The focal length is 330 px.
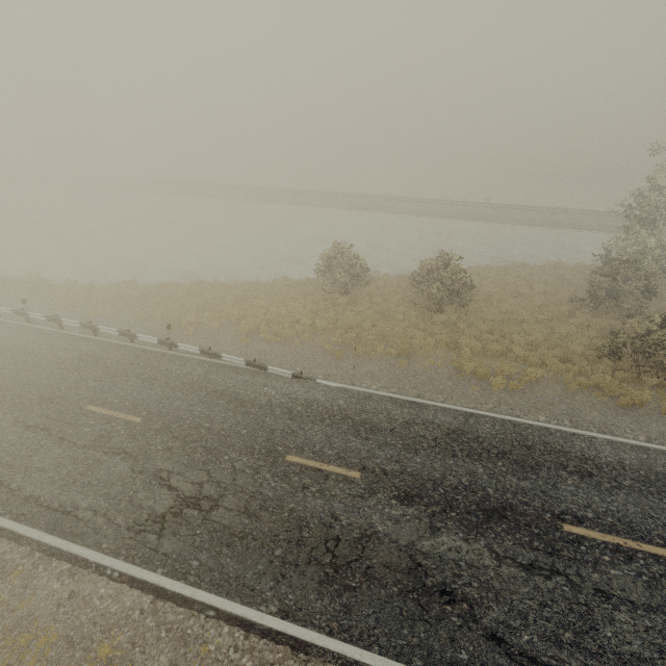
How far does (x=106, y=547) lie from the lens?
7930mm

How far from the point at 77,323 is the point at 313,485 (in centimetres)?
1307

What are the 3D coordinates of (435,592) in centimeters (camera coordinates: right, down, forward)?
(221, 561, 719)

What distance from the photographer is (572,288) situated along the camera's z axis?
773 inches

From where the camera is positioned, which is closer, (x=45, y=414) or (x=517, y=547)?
(x=517, y=547)

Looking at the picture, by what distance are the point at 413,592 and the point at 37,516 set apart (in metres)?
9.42

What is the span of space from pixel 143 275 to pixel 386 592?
22746 millimetres

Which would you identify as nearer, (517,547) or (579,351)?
(517,547)

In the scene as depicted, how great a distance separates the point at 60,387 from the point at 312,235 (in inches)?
887

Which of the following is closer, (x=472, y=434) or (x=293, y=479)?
(x=293, y=479)

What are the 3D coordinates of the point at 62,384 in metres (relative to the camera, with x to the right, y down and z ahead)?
(-10.11, 1.93, 12.46)

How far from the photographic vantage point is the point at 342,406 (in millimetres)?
11734

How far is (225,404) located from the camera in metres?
11.7

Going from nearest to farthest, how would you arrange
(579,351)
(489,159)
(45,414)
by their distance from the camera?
(45,414) → (579,351) → (489,159)

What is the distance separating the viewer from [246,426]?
10.9 meters

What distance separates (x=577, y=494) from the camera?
29.6 feet

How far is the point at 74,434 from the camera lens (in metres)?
10.6

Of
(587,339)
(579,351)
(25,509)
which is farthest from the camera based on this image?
(587,339)
